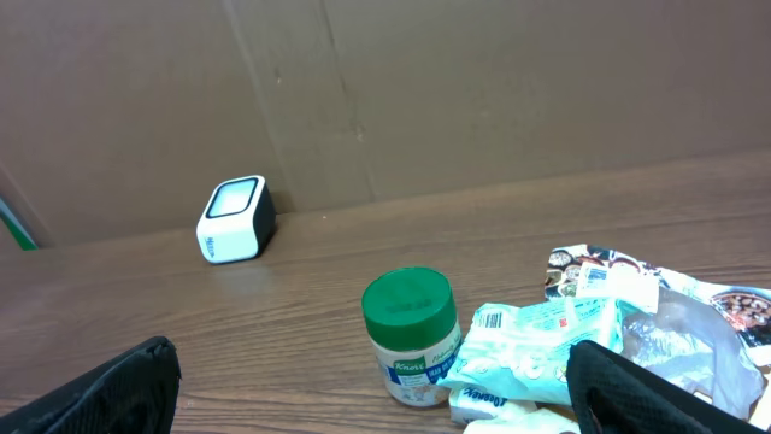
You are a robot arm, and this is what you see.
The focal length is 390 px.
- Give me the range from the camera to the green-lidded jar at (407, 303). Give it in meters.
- 0.270 m
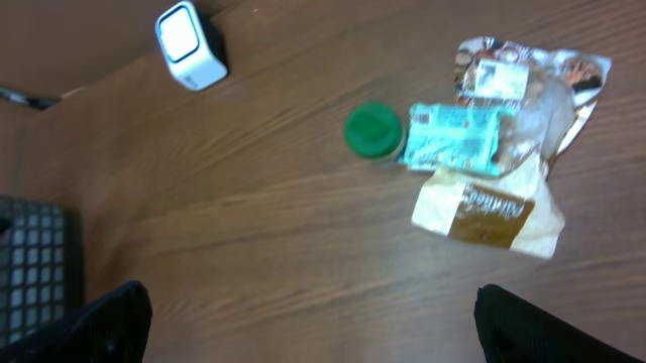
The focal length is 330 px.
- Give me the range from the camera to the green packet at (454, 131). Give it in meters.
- 0.360 m
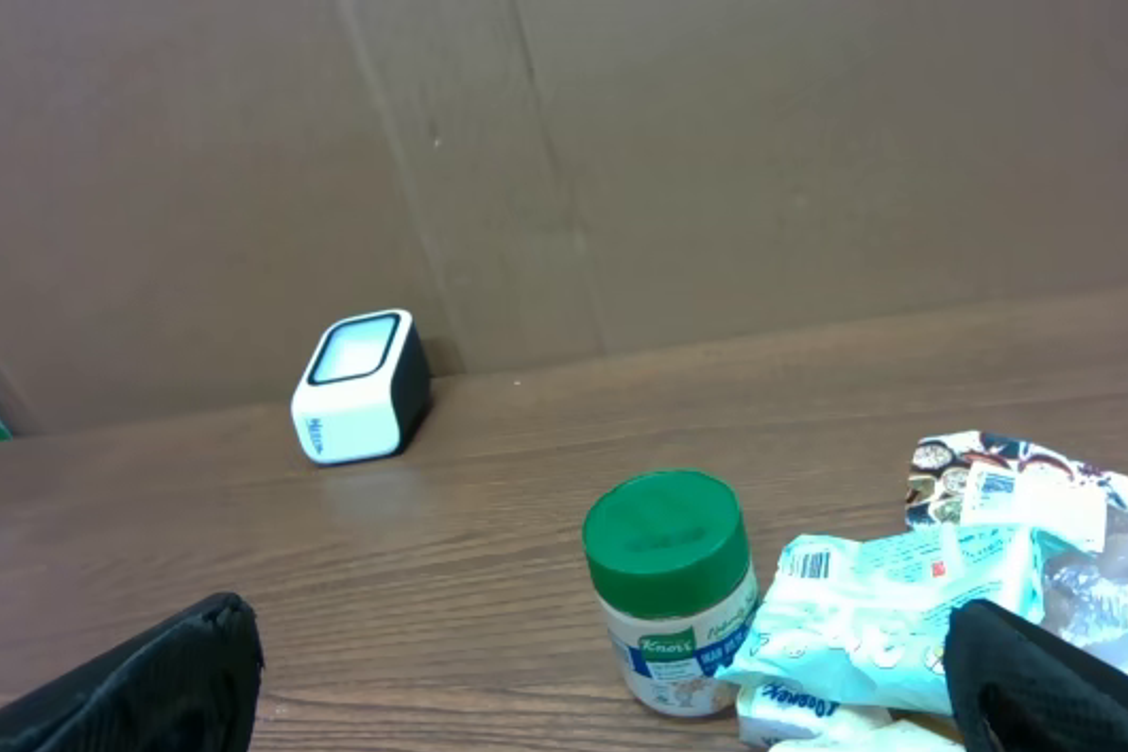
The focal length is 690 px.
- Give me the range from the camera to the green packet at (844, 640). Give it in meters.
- 0.241 m
